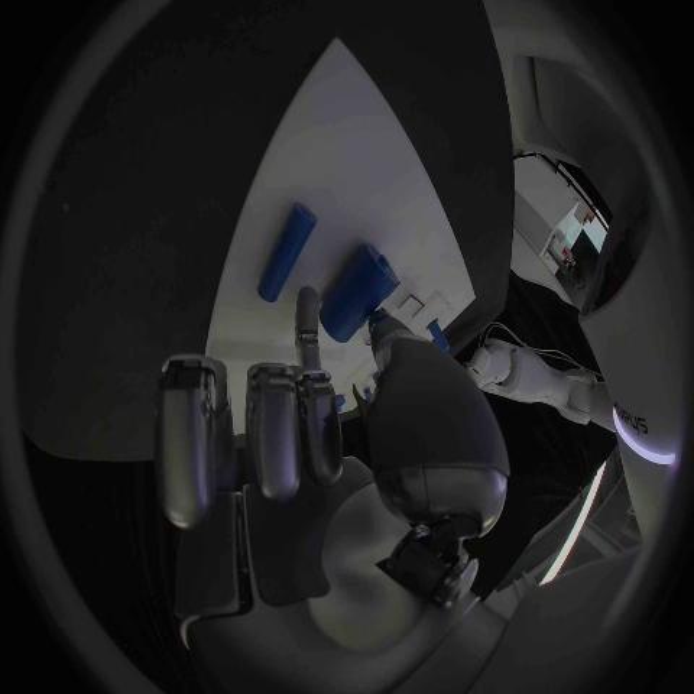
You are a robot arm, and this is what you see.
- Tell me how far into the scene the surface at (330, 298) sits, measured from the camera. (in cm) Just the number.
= 14.2
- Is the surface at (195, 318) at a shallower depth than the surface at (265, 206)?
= no
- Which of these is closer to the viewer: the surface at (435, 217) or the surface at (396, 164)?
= surface at (396, 164)
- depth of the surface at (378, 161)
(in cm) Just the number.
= 9.5
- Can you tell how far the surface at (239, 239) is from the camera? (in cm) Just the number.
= 9.5
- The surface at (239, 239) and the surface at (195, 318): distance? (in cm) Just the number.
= 6.2
